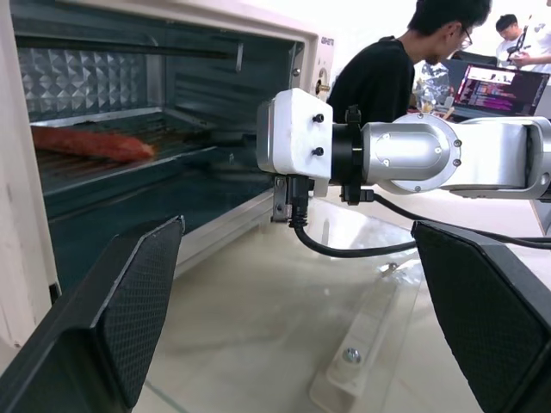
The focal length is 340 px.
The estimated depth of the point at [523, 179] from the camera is 9.5 inches.
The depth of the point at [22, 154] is 5.4 inches.
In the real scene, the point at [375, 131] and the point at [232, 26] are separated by 4.6 inches, point to point.
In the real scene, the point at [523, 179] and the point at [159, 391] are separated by 11.1 inches, point to point.
